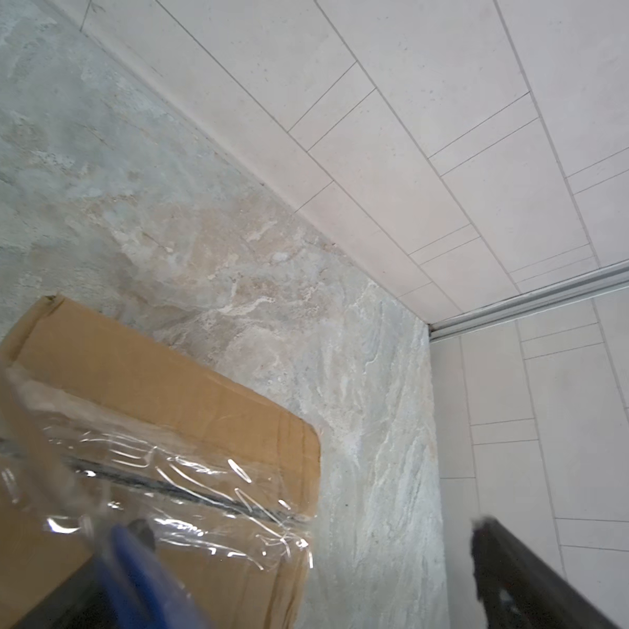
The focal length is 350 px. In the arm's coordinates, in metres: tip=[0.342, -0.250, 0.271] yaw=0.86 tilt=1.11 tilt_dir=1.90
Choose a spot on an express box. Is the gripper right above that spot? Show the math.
Express box: pixel (162, 391)
Where the gripper would land: (57, 518)
Offset right in the image ≈ -0.003 m
Offset up in the image ≈ 0.058 m
Image right, in the arm's axes = (cos(yaw), sin(yaw)) = (cos(0.86), sin(0.86)) = (0.652, 0.758)
Image up, in the arm's axes = (-sin(yaw), cos(yaw)) = (-0.758, 0.652)
Move = offset right · image right + offset up · image up = -0.003 · (0.652, 0.758) + 0.058 · (-0.758, 0.652) = (-0.046, 0.036) m
Target = tip + move = (0.342, -0.250) + (-0.046, 0.036) = (0.296, -0.214) m
Distance to move = √((-0.046)² + 0.036²) = 0.058 m
Lined up (within 0.02 m)? 0.058 ≥ 0.02, so no
